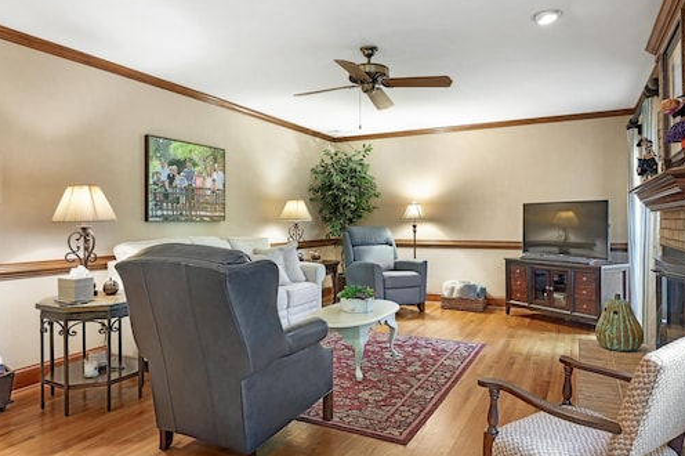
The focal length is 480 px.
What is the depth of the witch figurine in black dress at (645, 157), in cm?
340.9
